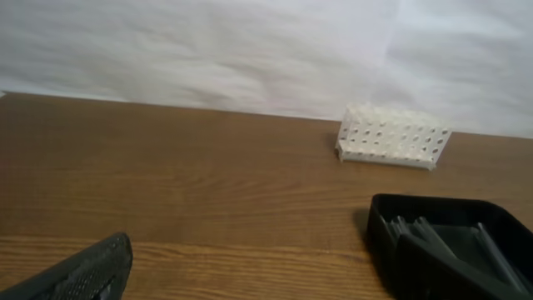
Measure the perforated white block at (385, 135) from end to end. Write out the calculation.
True size ≈ 19.0 cm
Endpoints: (340, 131), (446, 142)
Size in the image = sqrt((446 - 340)^2 + (142 - 131)^2) = 107 px
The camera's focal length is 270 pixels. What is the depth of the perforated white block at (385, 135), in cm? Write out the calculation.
Depth = focal length * true size / size in the image = 270 * 19.0 / 107 = 47.9 cm
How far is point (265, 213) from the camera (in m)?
0.35
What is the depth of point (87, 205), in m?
0.33
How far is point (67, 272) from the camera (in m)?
0.07
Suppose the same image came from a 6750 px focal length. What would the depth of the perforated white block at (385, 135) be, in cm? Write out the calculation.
Depth = focal length * true size / size in the image = 6750 * 19.0 / 107 = 1198.6 cm
